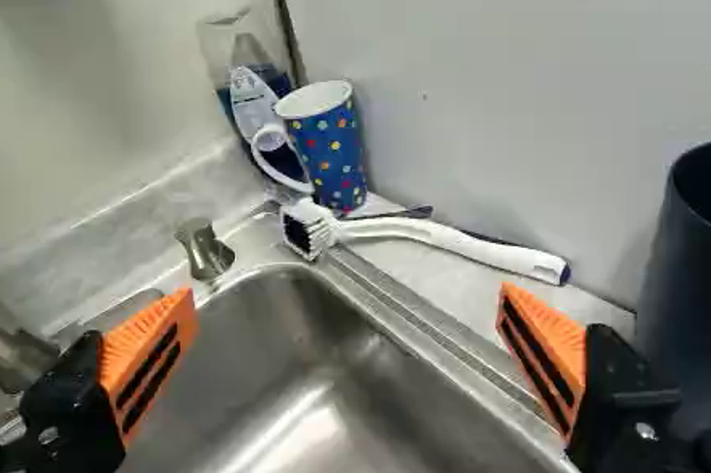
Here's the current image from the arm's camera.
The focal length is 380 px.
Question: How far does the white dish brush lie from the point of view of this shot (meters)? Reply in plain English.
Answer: The white dish brush sits 0.399 m from the camera.

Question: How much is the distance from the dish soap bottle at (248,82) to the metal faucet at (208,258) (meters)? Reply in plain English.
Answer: Measured in 3D, the distance from the dish soap bottle at (248,82) to the metal faucet at (208,258) is 0.205 m.

